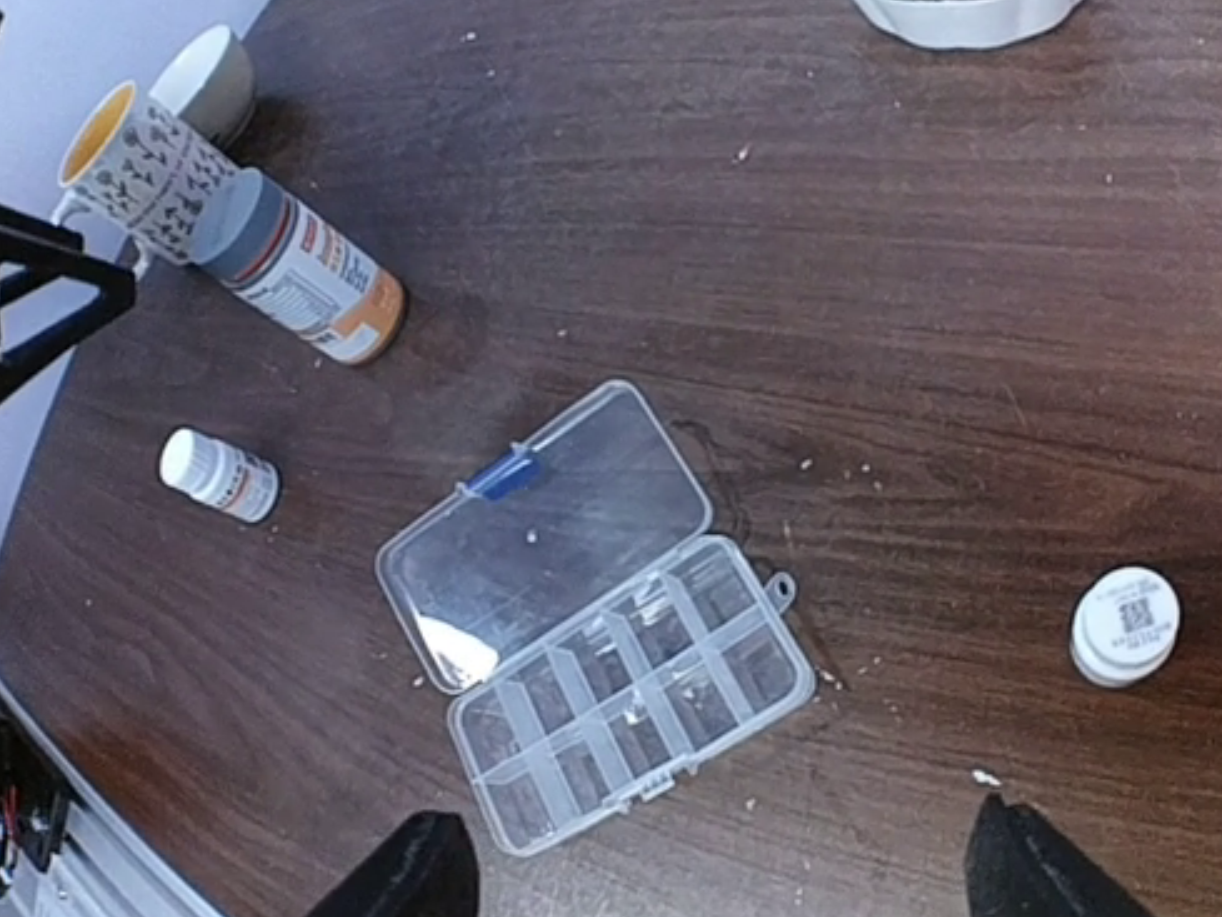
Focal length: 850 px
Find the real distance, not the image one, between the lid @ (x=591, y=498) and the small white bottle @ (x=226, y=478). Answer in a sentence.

The straight-line distance between the lid @ (x=591, y=498) and the small white bottle @ (x=226, y=478) is 0.200 m.

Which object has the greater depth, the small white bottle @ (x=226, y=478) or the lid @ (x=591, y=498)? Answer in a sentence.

Out of the small white bottle @ (x=226, y=478) and the lid @ (x=591, y=498), the one further from the camera is the small white bottle.

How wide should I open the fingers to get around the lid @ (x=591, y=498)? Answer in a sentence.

The lid @ (x=591, y=498) measures 0.064 m across.

